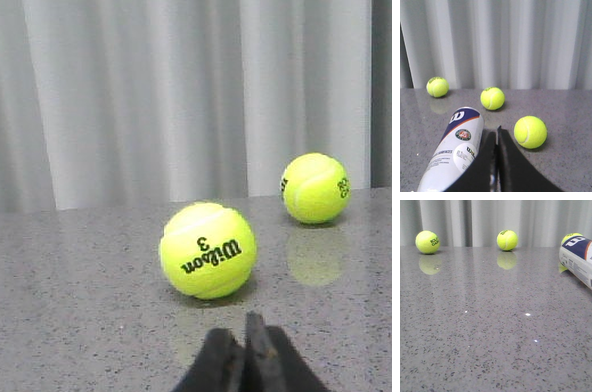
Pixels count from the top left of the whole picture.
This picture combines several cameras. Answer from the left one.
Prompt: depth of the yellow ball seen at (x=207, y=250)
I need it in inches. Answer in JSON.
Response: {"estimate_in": 14.5}

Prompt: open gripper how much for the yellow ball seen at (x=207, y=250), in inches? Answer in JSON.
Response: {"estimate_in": 2.6}

